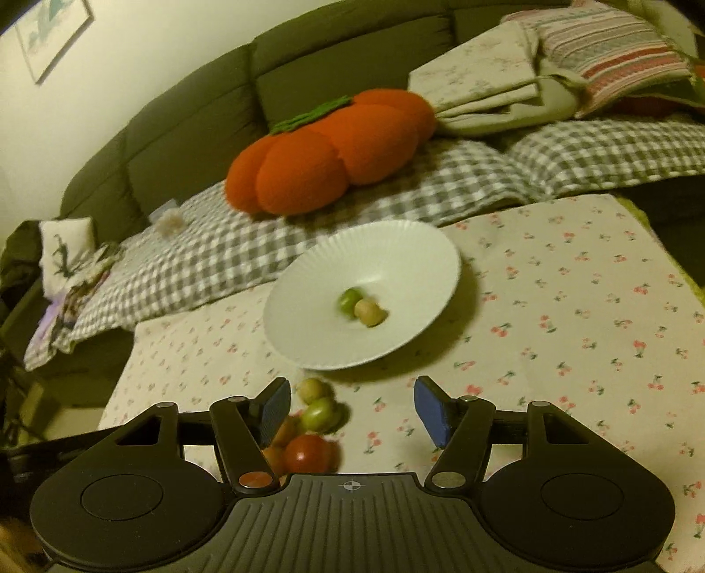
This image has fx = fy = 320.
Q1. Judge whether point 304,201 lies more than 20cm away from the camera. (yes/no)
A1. Yes

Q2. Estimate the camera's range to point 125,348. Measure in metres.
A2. 0.597m

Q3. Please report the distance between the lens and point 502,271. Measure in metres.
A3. 0.311m

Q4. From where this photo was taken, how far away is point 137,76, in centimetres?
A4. 83.8cm

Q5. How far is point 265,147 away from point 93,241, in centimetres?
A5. 100.9cm

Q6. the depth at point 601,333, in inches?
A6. 8.5in

